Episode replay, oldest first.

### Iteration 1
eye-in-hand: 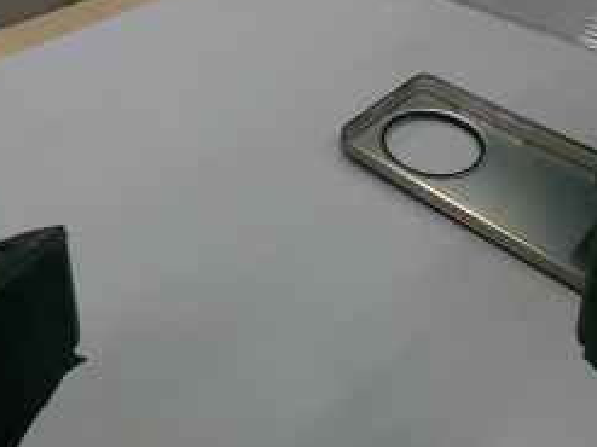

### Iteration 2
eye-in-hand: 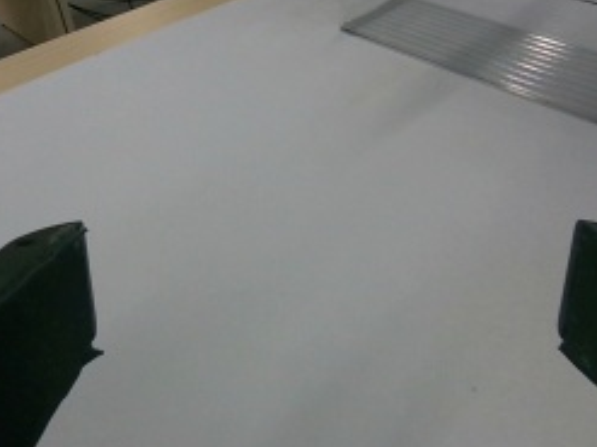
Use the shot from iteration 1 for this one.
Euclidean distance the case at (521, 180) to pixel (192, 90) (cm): 19.7
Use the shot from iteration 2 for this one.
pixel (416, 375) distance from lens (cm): 21.5
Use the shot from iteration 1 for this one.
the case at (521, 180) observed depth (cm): 26.3
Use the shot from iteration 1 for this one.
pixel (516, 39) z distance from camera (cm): 36.2
